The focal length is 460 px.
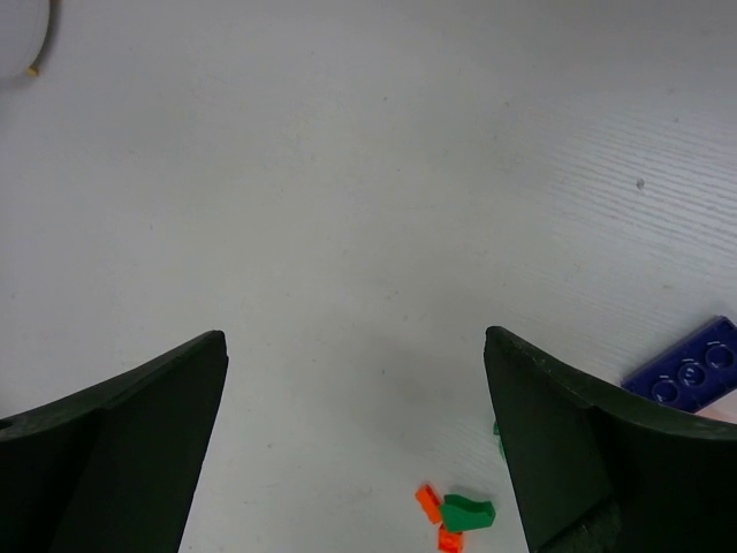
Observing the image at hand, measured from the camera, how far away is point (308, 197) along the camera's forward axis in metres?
0.36

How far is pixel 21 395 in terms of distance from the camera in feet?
1.84

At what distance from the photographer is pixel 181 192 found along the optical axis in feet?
1.38

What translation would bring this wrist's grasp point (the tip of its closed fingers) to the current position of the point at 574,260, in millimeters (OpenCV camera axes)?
(128, -31, 125)

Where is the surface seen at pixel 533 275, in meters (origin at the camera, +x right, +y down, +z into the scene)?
(0.102, -0.002, 0.285)

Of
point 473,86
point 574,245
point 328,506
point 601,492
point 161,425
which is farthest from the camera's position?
point 328,506

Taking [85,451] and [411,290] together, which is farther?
[411,290]

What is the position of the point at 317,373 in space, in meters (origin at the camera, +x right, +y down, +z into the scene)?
(-0.042, 0.074, 0.360)

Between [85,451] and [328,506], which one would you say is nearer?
[85,451]

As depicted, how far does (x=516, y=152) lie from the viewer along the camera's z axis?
0.29 m

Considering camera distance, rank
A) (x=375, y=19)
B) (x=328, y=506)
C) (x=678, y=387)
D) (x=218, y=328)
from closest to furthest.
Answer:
(x=678, y=387)
(x=375, y=19)
(x=328, y=506)
(x=218, y=328)

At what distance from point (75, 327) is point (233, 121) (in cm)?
30.7

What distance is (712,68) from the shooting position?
24.0 centimetres

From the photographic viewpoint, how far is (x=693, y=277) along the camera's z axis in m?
0.25

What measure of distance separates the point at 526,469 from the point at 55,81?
2.007 ft

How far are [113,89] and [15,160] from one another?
7.63 inches

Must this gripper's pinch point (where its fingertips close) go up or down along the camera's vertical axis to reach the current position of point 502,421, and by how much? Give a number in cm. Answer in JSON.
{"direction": "down", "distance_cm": 2.1}

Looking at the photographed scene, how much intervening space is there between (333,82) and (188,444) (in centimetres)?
29.7

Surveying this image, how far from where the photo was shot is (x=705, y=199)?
243 millimetres

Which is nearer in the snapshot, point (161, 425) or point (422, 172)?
point (161, 425)

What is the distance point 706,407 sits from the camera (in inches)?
9.66

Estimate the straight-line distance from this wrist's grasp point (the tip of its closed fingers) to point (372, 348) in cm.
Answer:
19.1

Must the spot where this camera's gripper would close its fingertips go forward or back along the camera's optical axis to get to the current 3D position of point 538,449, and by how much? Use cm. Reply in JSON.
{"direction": "back", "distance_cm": 4.8}

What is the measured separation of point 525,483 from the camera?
0.363ft

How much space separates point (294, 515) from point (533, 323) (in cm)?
25.4

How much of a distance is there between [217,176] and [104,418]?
0.35m

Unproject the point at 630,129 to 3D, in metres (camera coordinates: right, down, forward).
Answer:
(0.149, -0.086, 0.258)
